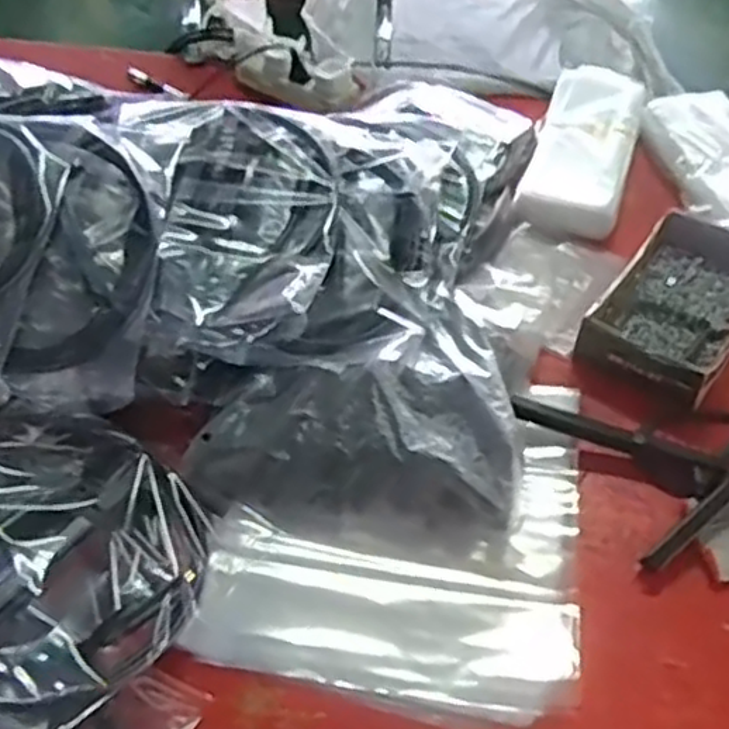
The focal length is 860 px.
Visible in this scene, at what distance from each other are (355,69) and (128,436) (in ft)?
2.084

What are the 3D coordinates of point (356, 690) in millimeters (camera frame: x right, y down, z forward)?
(-5, 228, 593)

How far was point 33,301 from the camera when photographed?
0.702 m

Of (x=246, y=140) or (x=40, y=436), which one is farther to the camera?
(x=246, y=140)

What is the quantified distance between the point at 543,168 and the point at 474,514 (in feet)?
1.570

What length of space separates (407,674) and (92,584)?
0.758 feet

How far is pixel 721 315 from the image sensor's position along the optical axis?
0.826 meters

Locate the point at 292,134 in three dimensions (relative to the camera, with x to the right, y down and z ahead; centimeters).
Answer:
(-7.3, -23.0, 88.3)

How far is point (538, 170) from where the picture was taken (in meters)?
0.981

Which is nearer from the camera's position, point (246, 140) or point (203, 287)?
point (203, 287)

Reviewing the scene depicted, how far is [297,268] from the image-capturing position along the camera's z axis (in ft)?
2.451

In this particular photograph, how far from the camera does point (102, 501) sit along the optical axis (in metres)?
0.659

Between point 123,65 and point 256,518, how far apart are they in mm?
874

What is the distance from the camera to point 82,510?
0.649m

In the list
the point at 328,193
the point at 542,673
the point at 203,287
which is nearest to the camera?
the point at 542,673

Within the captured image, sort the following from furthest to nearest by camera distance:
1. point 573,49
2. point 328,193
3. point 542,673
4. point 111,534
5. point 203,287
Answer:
point 573,49 > point 328,193 > point 203,287 > point 111,534 > point 542,673

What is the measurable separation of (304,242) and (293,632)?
0.353 m

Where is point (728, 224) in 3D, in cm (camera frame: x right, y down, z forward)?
(36.4, -13.9, 87.3)

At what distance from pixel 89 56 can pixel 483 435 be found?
0.916 meters

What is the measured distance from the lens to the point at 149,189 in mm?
779

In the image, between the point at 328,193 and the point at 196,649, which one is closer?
the point at 196,649

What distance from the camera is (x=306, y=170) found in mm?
855

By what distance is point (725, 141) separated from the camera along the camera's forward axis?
38.81 inches
